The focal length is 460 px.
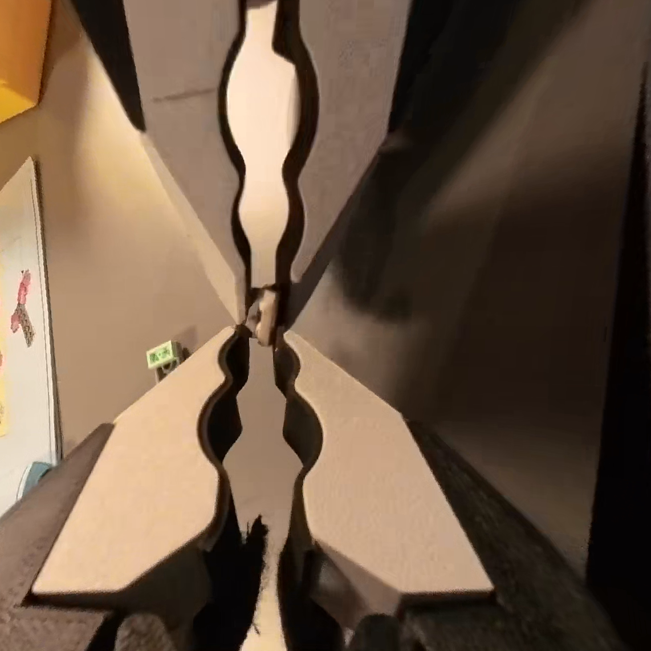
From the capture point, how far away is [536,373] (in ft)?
0.43

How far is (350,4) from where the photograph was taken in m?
0.11

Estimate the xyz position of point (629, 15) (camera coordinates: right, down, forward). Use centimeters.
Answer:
(7.5, -7.7, 14.1)

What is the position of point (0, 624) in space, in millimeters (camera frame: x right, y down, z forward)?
(-43, 39, 50)

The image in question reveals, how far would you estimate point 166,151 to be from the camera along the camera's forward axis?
11.6cm

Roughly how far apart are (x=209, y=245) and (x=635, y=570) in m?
0.14

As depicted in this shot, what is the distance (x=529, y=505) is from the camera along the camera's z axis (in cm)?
12.6

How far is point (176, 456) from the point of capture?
8.1 centimetres

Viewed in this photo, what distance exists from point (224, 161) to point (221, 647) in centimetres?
16.5

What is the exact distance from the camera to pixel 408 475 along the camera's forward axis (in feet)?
0.27

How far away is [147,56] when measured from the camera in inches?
4.19

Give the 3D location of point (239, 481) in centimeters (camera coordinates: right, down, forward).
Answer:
(-3.5, 6.2, 17.0)

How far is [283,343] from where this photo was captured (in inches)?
4.97

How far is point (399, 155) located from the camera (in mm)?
165
